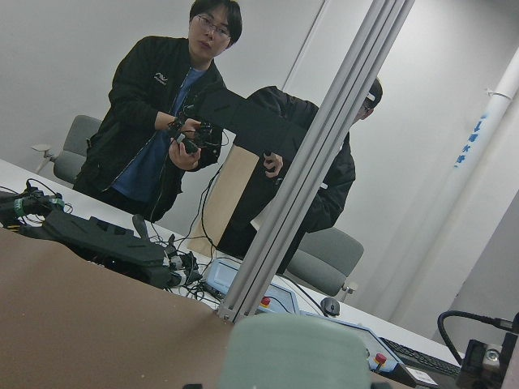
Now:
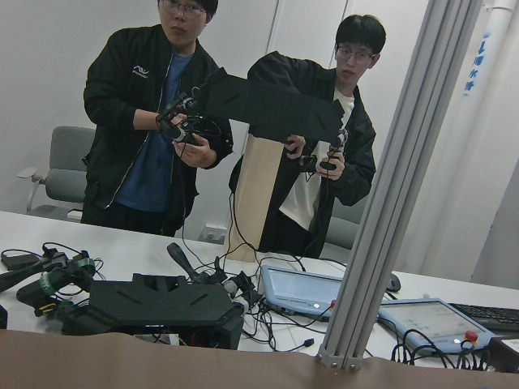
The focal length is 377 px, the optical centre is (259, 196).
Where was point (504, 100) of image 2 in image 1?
[490, 178]
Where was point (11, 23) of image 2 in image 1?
[65, 19]
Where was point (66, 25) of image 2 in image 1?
[111, 31]
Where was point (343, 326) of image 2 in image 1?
[240, 284]
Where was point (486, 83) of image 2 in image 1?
[476, 160]
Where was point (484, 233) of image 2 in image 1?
[450, 300]
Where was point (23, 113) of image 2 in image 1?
[53, 96]
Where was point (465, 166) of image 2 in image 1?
[444, 233]
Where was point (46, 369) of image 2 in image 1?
out of view
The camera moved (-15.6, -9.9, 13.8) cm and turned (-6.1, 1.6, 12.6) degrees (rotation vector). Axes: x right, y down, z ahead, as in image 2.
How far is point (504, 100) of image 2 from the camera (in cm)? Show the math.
In image 1: (490, 178)
Lens distortion: small
Without the rotation = (490, 178) rotated by (6.1, -1.6, -12.6) degrees = (466, 89)
Disparity in x = 466 - 504 = -38 px
Pixels from centre = 466 - 259 = 207 px
Depth = (focal length * move right - pixels from centre * move ahead) / disparity = (377 * (-15.6) - 207 * 13.8) / (-38) = (-5881.2 - 2856.6) / (-38) = -8737.8 / (-38) = 229.9 cm
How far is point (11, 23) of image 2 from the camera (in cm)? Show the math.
In image 1: (65, 19)
Lens distortion: small
Without the rotation = (65, 19) rotated by (6.1, -1.6, -12.6) degrees = (0, 16)
Disparity in x = 0 - 11 = -11 px
Pixels from centre = 0 - 259 = -259 px
Depth = (focal length * move right - pixels from centre * move ahead) / disparity = (377 * (-15.6) - (-259) * 13.8) / (-11) = (-5881.2 - (-3574.2)) / (-11) = -2307 / (-11) = 209.7 cm
